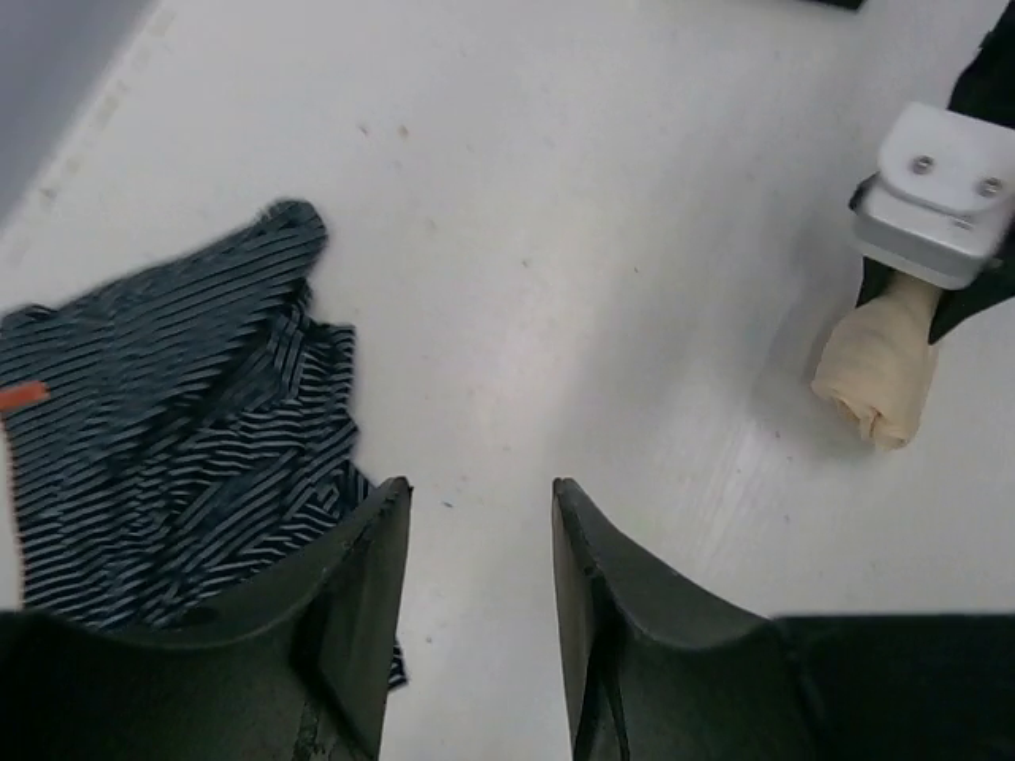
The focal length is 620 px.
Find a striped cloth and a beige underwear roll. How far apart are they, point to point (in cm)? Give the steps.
Striped cloth: pixel (184, 458), depth ≈ 37.0 cm
Beige underwear roll: pixel (876, 368), depth ≈ 31.4 cm
Difference in the image plane ≈ 38.8 cm
Depth difference = 37.0 − 31.4 = 5.6 cm
Total distance = √(difference in the image plane² + depth difference²) = √(38.8² + 5.6²) = 39.2 cm
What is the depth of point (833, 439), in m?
0.38
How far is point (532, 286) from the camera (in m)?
0.40
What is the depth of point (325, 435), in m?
0.37
